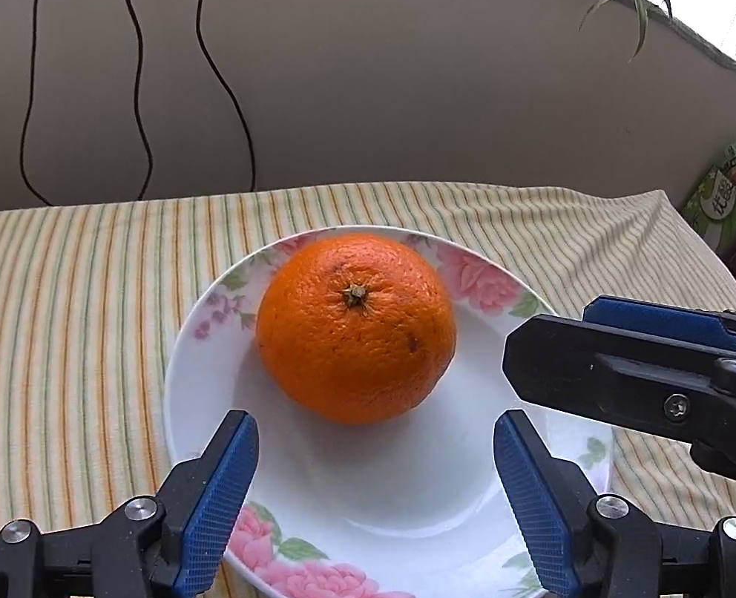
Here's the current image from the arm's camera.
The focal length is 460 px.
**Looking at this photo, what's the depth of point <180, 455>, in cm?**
Maybe 13.2 cm.

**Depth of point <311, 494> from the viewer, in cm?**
15.6 cm, roughly.

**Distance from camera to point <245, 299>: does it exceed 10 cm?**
Yes.

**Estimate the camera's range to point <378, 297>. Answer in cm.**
The camera is 15.2 cm from point <378, 297>.

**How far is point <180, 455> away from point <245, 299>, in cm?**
About 7.5 cm apart.

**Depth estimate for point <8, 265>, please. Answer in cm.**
I'd estimate 19.3 cm.

